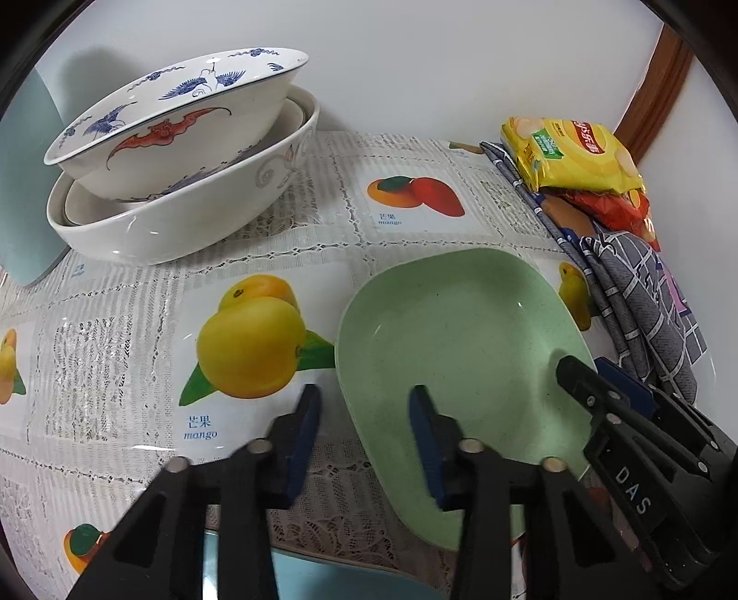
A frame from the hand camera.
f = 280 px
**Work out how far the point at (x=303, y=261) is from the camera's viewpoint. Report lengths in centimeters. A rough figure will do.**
The camera is 16 cm from the point at (x=303, y=261).

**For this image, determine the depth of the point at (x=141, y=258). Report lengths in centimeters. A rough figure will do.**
Approximately 11 cm.

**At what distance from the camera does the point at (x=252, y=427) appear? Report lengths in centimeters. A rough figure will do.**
Looks like 11 cm.

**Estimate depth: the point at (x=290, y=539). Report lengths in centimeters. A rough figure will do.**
Close to 10 cm.

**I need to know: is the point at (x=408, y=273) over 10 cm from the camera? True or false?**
true

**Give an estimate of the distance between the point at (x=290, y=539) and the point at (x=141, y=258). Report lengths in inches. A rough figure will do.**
About 6 in.

